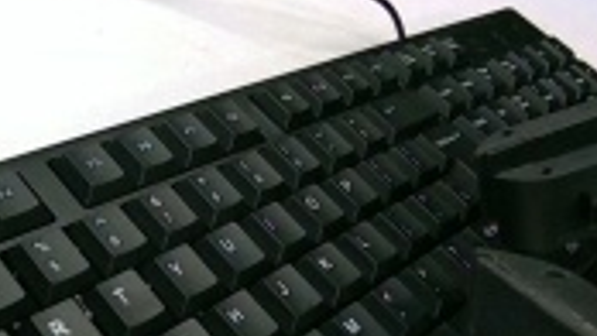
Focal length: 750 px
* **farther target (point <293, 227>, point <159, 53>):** Point <159, 53>.
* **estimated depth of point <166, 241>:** 196 mm.
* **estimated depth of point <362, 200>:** 244 mm.
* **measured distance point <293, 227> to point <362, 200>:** 33 mm.
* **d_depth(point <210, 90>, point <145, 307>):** 119 mm.
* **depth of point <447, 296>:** 229 mm.
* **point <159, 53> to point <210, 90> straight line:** 27 mm.
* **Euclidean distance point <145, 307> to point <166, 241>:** 25 mm.
